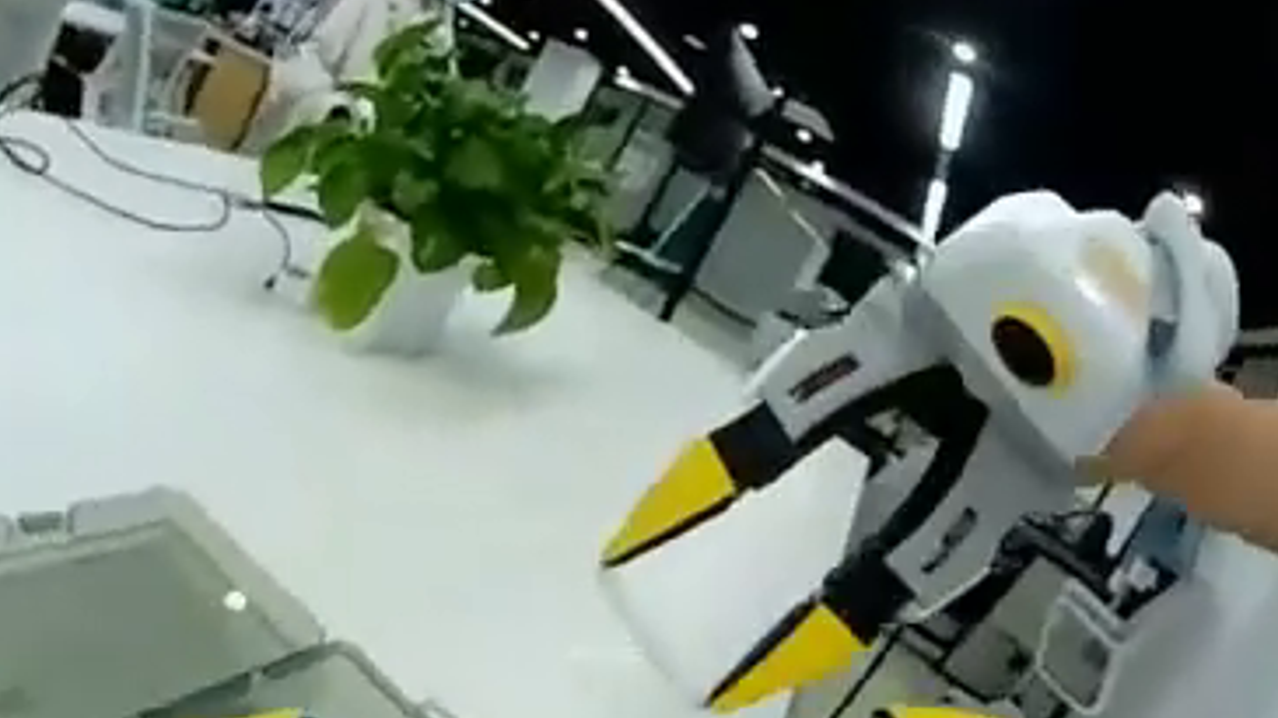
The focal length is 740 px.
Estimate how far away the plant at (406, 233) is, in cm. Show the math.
Physical span ≈ 27.0 cm
Opposite edges: (323, 311), (533, 115)
Span in pixels = √((533 − 323)² + (311 − 115)²) = 287 px
Depth = focal length × physical span / span in pixels = 740 × 27.0 / 287 = 69.6 cm
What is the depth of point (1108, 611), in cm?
212.9
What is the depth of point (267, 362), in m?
0.56
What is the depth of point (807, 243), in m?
5.54
